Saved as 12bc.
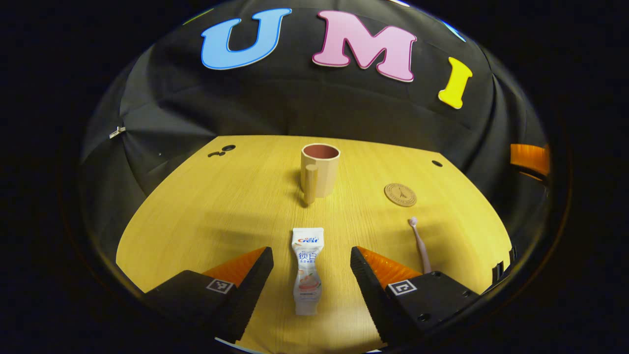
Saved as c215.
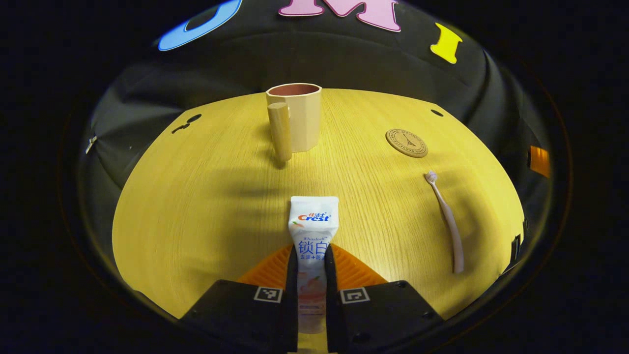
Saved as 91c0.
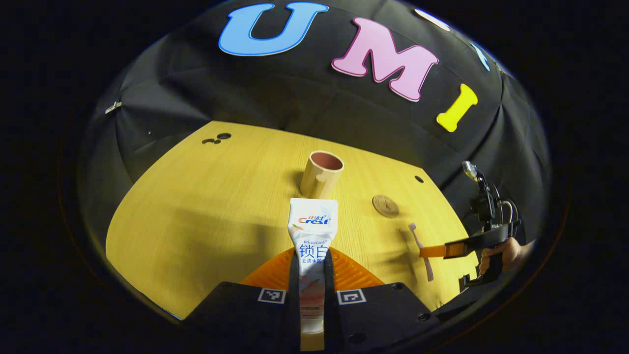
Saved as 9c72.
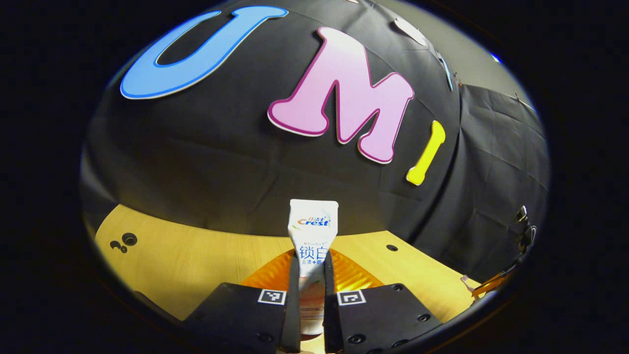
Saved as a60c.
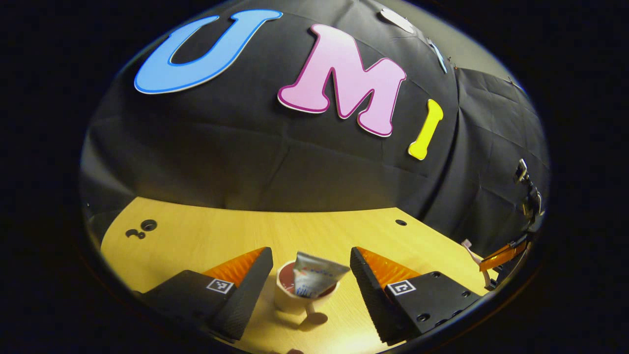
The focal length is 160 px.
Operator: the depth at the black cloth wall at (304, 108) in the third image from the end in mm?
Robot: Around 492 mm.
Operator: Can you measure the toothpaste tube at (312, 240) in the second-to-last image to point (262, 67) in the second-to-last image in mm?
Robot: Around 293 mm.
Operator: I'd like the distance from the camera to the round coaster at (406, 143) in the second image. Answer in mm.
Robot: Around 272 mm.
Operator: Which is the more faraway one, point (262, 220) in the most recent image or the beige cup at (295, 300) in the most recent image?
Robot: Point (262, 220) in the most recent image.
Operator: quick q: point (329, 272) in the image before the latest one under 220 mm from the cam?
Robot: Yes.
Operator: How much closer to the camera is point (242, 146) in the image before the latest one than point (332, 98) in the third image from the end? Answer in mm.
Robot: 209 mm.
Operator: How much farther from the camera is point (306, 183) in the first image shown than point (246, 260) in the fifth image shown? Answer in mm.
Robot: 167 mm.
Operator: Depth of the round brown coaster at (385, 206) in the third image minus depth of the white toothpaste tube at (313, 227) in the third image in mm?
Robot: Around 282 mm.
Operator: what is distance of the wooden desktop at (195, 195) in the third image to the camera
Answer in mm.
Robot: Around 265 mm.
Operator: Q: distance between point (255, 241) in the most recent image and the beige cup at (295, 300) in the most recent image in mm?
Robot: Around 208 mm.
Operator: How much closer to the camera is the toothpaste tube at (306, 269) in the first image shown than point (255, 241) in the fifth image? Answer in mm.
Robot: 127 mm.
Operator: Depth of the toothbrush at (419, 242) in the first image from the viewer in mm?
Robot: Around 242 mm.
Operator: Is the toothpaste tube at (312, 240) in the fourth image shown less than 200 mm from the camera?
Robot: Yes.
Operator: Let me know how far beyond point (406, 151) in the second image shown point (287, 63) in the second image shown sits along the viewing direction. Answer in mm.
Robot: Around 73 mm.
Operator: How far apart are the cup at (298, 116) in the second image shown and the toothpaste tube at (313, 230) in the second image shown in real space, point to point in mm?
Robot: Around 153 mm.
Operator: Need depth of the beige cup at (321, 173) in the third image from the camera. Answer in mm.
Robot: Around 303 mm.
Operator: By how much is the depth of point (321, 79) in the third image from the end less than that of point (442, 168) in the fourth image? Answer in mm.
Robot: 217 mm.
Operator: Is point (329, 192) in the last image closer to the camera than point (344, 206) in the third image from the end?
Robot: No.
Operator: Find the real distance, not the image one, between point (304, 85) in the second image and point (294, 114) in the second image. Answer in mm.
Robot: Around 69 mm.
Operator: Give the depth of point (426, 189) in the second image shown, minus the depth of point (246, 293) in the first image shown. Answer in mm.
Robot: 136 mm.
